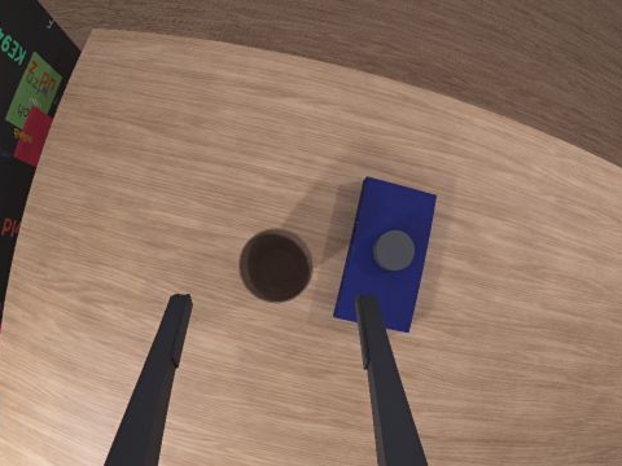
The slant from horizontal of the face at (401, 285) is 0°.
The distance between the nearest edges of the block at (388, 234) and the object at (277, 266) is 1.6 inches.
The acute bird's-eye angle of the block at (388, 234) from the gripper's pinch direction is 76°.
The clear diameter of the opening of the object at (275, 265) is 2.5 inches.
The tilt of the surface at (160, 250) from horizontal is 0°.
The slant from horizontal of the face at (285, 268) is 0°.
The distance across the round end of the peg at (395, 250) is 1.6 inches.
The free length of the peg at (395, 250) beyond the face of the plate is 0.6 inches.
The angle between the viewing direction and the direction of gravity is 7°.
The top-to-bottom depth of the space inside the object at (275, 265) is 2.6 inches.
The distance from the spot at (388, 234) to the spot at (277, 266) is 4.6 inches.
